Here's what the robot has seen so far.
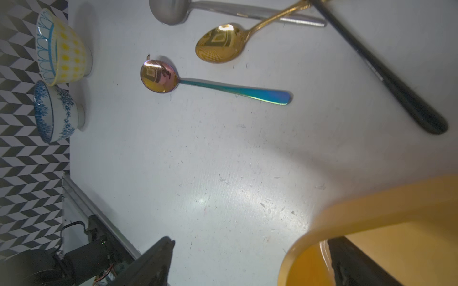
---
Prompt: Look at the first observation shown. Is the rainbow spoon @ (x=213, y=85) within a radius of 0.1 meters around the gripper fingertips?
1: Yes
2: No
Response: 2

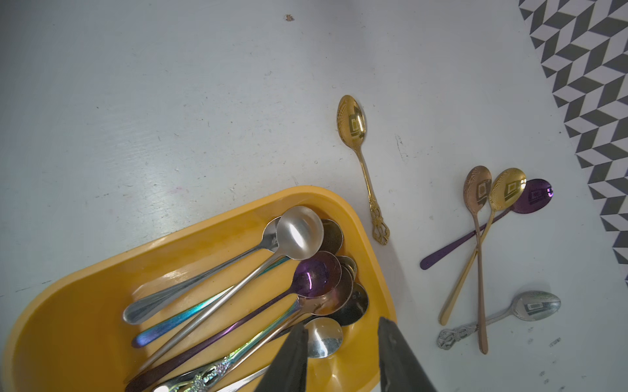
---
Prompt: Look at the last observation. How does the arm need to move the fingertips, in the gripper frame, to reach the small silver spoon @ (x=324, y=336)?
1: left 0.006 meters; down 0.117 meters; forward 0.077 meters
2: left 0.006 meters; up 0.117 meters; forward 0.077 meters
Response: 1

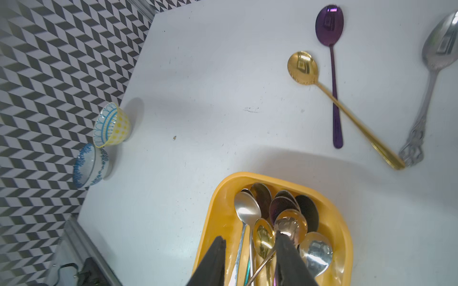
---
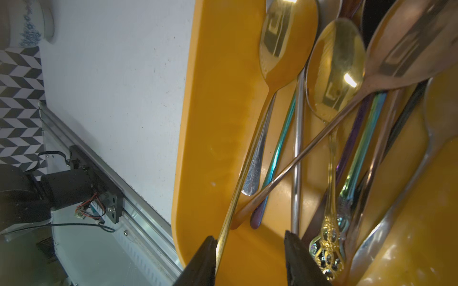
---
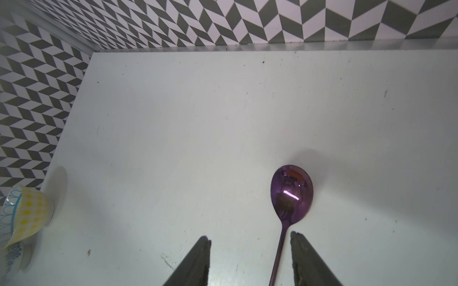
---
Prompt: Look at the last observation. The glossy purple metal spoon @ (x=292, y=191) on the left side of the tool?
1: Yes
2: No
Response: 2

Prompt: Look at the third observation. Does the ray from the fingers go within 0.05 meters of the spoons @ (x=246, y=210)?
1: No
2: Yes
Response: 1

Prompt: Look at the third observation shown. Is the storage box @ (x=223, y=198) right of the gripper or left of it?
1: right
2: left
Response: 2

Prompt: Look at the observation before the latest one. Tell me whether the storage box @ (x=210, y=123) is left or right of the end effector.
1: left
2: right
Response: 1

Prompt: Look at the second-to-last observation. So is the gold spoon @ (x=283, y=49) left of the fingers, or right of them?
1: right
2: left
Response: 1

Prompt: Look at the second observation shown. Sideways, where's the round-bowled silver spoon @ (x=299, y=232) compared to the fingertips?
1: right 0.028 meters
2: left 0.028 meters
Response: 2

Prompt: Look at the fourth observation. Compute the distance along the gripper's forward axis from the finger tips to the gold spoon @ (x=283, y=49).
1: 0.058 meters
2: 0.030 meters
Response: 1

